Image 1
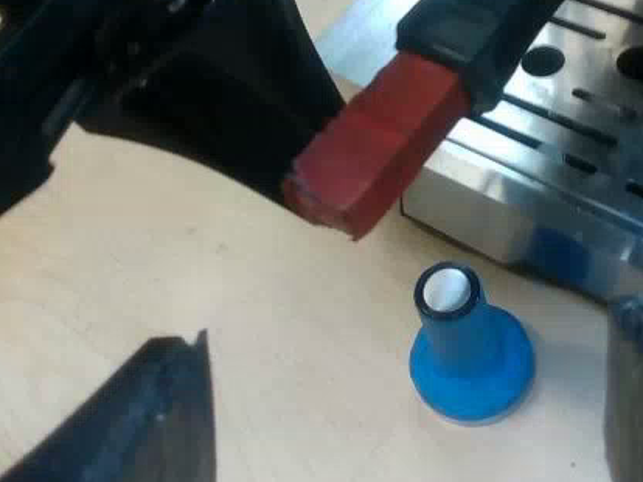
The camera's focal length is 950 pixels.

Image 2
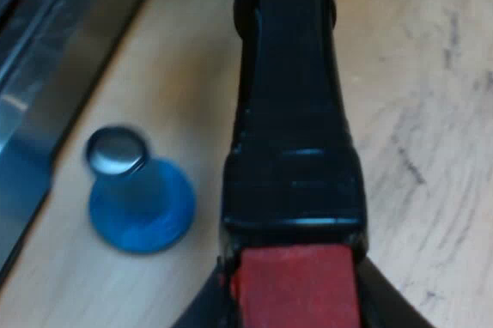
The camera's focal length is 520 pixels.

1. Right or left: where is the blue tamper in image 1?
right
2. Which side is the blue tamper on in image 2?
left
